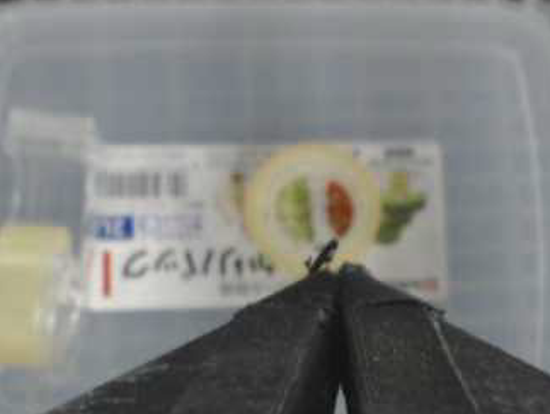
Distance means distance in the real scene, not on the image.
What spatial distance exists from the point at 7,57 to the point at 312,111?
4.02 inches

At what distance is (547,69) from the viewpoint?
1.176 ft

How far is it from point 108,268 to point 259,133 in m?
0.065

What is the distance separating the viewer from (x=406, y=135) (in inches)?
13.93

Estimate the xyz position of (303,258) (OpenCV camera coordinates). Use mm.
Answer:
(9, 16, 343)

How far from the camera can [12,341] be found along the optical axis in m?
0.308

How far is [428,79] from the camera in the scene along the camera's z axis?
0.359 m

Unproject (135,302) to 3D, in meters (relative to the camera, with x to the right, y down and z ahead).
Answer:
(-0.044, 0.030, 0.342)

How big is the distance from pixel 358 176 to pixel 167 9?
0.087 m

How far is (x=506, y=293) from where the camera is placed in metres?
0.338

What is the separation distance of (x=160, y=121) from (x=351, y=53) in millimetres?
67

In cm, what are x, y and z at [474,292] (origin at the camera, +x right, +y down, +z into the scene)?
(6.3, 2.7, 33.8)

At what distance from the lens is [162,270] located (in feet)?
1.131

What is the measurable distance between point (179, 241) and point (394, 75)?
90mm

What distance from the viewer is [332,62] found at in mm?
363

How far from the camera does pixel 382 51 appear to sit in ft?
1.192

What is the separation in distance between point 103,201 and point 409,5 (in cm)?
12.1

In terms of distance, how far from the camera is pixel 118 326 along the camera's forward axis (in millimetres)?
341
